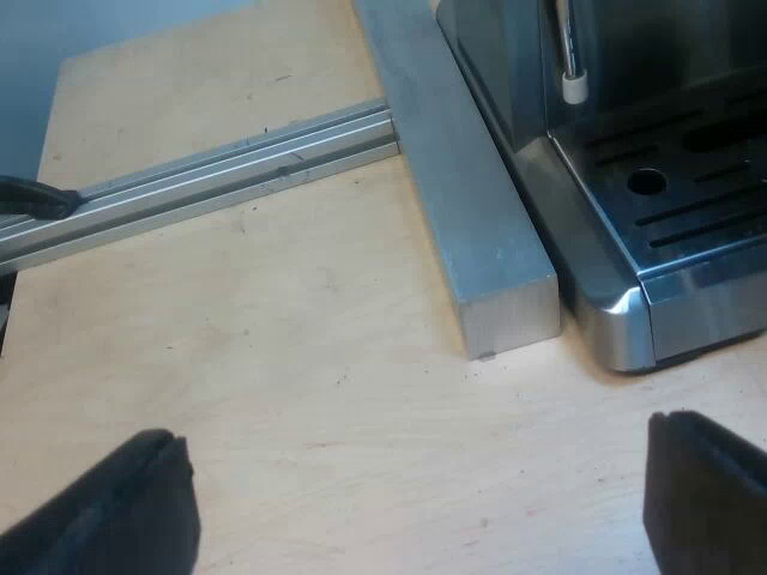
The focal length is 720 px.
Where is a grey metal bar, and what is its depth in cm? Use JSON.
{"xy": [479, 228], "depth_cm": 38.0}
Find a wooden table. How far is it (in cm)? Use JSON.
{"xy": [300, 395], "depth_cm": 39.4}
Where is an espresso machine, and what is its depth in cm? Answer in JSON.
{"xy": [671, 240], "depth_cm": 34.2}
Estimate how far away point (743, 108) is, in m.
0.386
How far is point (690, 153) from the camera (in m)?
0.372
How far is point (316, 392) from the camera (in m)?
0.393
